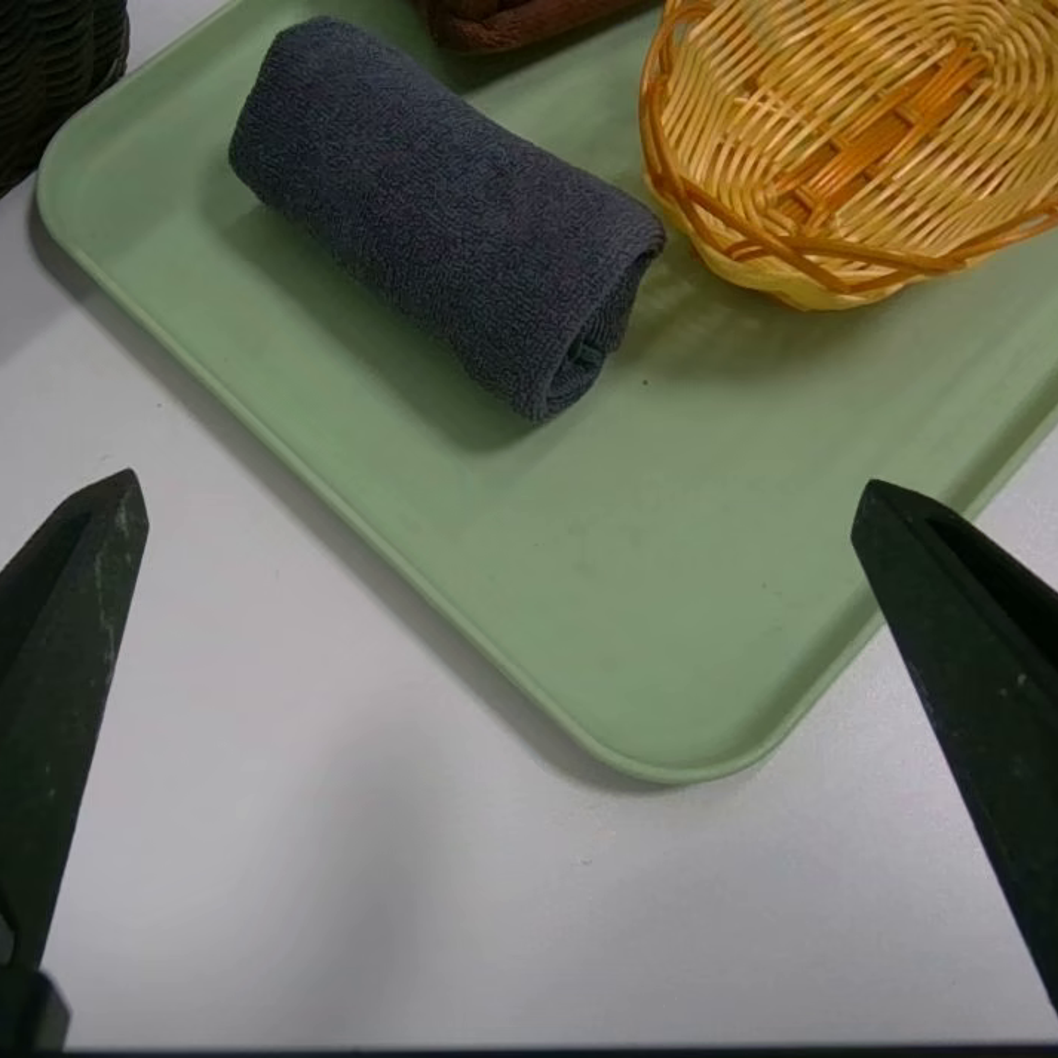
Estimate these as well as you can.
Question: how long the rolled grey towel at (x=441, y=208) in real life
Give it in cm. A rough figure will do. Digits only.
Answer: 12

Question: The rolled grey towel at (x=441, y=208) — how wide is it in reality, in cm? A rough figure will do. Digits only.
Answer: 5

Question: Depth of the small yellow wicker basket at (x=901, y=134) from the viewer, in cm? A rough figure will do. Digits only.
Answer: 27

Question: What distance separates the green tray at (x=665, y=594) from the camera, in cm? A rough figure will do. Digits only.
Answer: 24

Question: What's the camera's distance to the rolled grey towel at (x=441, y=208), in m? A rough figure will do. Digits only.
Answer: 0.23

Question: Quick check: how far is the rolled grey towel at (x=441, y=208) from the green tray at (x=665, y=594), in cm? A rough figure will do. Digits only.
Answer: 11

